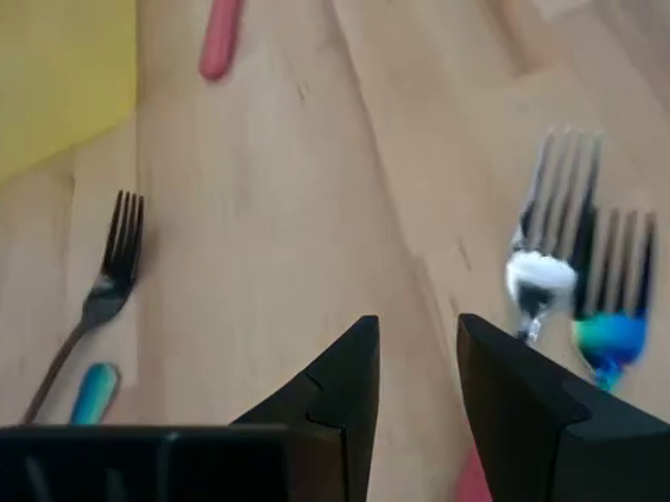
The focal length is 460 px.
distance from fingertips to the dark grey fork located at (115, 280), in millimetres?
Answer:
186 mm
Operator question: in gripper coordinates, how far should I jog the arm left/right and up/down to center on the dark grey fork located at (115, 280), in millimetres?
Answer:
left 144 mm, down 37 mm
